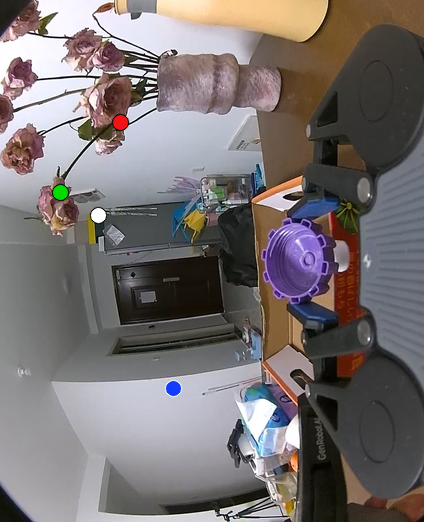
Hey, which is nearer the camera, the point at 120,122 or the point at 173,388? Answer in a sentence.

In this photo, of the point at 120,122 and the point at 173,388, the one closer to the camera is the point at 120,122.

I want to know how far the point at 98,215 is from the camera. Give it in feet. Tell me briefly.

The scene depth at the point at 98,215 is 8.6 ft.

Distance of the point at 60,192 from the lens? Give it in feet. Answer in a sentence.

In this image, the depth of the point at 60,192 is roughly 0.8 ft.

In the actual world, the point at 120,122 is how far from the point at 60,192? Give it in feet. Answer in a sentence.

A straight line from the point at 120,122 to the point at 60,192 would be 2.8 ft long.

